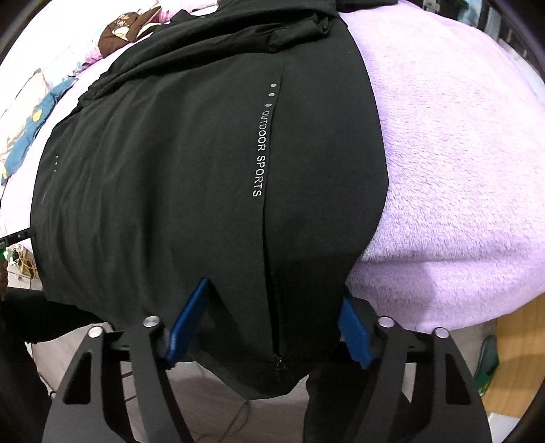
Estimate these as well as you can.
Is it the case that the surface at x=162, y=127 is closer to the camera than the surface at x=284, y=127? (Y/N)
N
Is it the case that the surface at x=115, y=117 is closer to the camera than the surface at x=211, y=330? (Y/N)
N
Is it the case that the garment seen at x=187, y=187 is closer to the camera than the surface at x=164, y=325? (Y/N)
N
